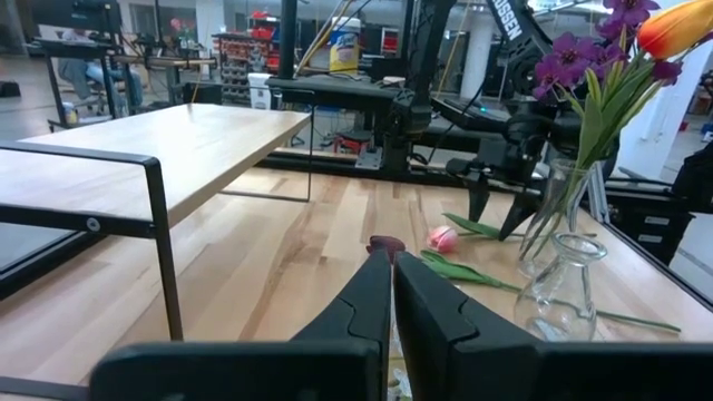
[request] If the camera were level and pointing due north, would the bloom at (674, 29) be toward the west or east?
(A) west
(B) east
[reply] B
[request] If the camera had to dodge the bloom, which way should it dodge, left or right?
(A) left
(B) right
[reply] A
